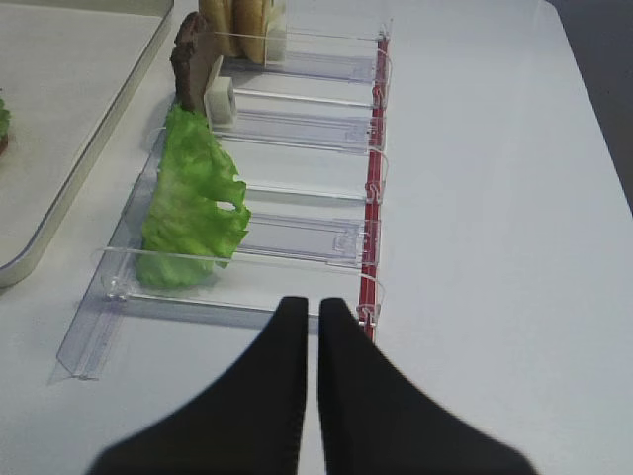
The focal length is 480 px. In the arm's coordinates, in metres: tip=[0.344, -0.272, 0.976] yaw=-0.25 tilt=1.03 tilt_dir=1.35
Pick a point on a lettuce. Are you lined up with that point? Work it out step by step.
Lettuce: pixel (185, 222)
Spot straight below the gripper: (329, 467)
Error right in the picture ≈ -0.087 m
Error up in the picture ≈ 0.128 m
Picture right, in the arm's axes = (cos(yaw), sin(yaw)) = (cos(-0.25), sin(-0.25)) = (0.969, -0.247)
Picture up, in the arm's axes = (-sin(yaw), cos(yaw)) = (0.247, 0.969)
Move = error right × picture right + error up × picture up = -0.087 × (0.969, -0.247) + 0.128 × (0.247, 0.969) = (-0.053, 0.146) m
Target = tip + move = (0.344, -0.272) + (-0.053, 0.146) = (0.291, -0.126) m
Distance to move = √((-0.053)² + 0.146²) = 0.155 m
Lined up (within 0.02 m)? 0.155 ≥ 0.02, so no
